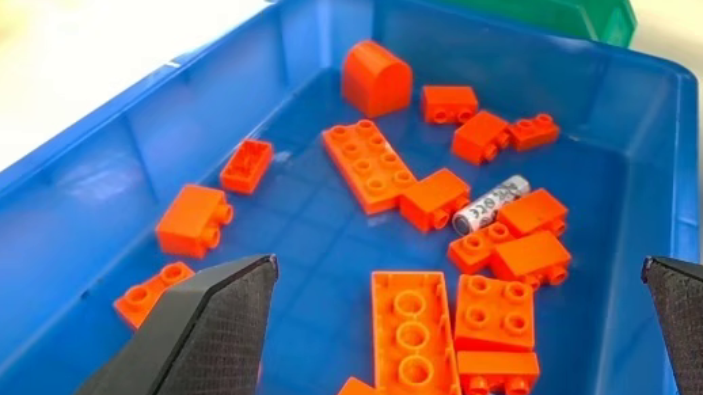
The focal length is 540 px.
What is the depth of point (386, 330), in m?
0.206
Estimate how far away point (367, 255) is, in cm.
24.2
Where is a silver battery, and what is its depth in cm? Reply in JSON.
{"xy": [481, 213], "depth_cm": 25.2}
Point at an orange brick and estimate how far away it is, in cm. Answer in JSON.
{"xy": [414, 349], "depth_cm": 19.8}
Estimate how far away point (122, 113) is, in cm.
20.6
